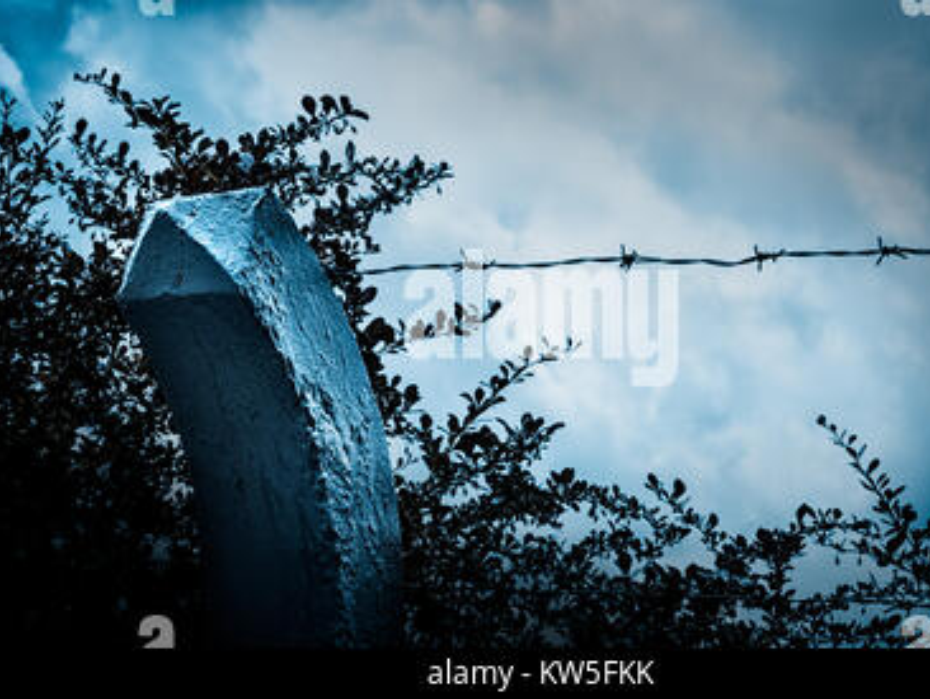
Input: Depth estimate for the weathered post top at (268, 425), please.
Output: 50.9 centimetres
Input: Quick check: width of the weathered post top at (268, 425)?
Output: 13.1 centimetres
